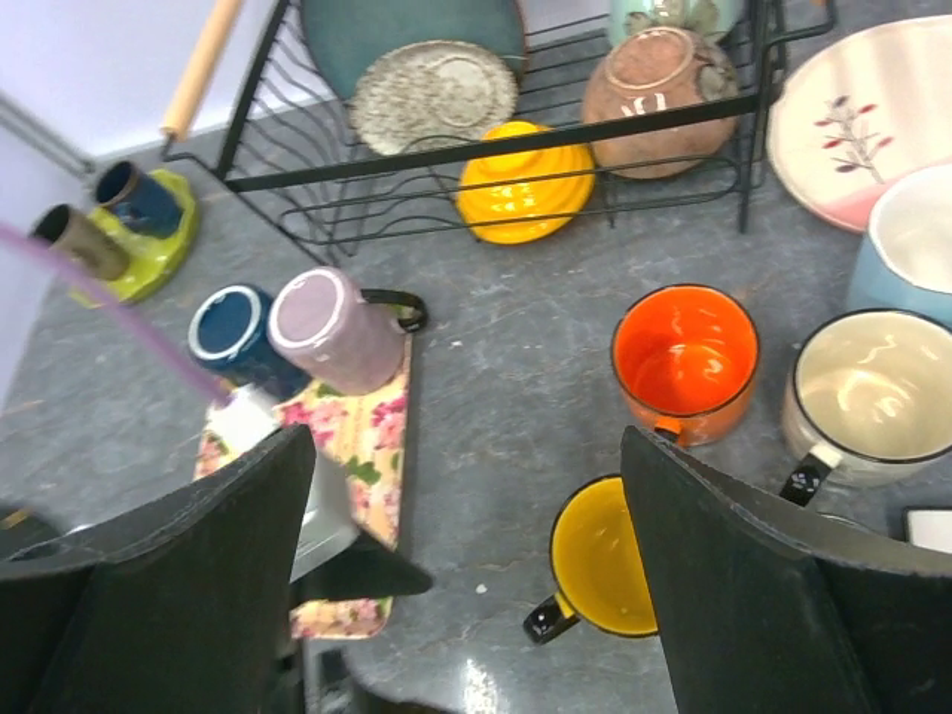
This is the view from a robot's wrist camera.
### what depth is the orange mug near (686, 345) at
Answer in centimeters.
43 cm

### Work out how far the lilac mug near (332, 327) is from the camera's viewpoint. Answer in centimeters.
45 cm

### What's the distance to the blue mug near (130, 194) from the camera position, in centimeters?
63 cm

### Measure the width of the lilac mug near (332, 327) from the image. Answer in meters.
0.12 m

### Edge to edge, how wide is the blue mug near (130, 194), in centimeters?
6 cm

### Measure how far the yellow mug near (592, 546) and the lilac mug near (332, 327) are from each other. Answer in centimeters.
25 cm

